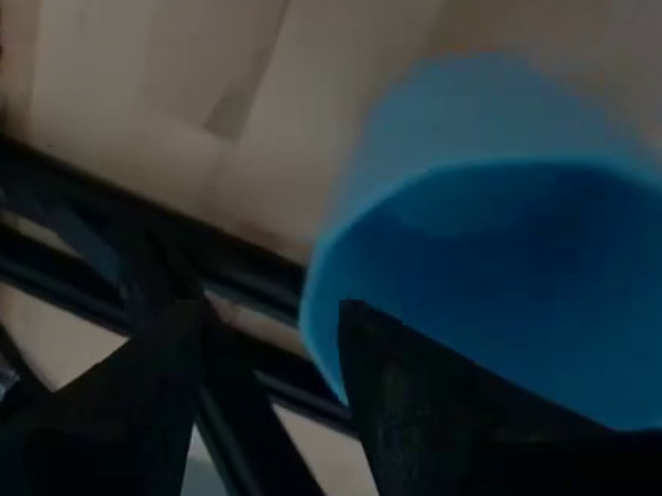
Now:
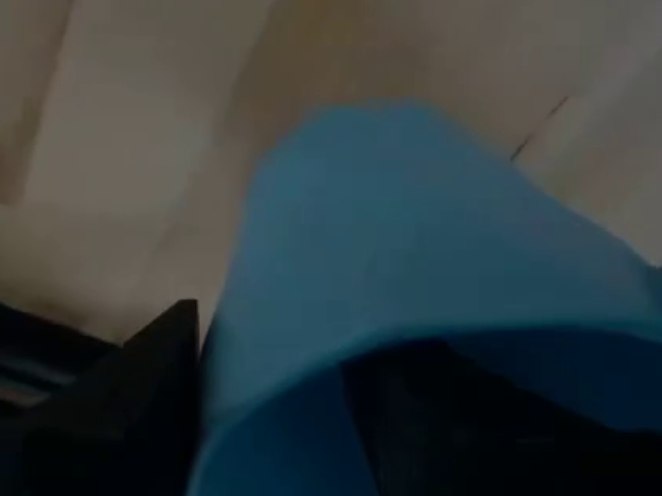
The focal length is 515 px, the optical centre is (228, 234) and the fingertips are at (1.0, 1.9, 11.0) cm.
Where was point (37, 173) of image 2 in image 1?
[256, 115]
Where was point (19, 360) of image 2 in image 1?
[243, 274]
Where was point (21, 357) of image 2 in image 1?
[242, 271]
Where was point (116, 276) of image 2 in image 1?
[302, 206]
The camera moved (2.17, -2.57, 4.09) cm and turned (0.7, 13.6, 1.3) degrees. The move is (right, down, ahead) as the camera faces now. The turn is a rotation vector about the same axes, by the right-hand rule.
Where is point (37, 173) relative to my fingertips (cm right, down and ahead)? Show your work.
In image 1: (256, 115)
Lens distortion: small
Corrected for the turn = (256, 115) rotated by (-0.7, -13.6, -1.3) degrees = (130, 121)
Disparity in x = 130 − 37 = 93 px
Pixels from centre = 130 − 228 = -98 px
Depth = (focal length × move right − pixels from centre × move ahead) / disparity = (515 × 2.17 − (-98) × 4.09) / 93 = (1117.55 − (-400.82)) / 93 = 1518.37 / 93 = 16.3 cm
Right of the camera = (x − centre x) × depth / focal length = (37 − 228) × 16.3 / 515 = -6.0 cm
Down from the camera = (y − centre y) × depth / focal length = (173 − 234) × 16.3 / 515 = -1.9 cm
Offset = (right, down, depth) − fingertips = (-6.0, -1.9, 16.3) − (1.0, 1.9, 11.0) = (-7.0, -3.8, 5.3) cm
Between the fingers? no
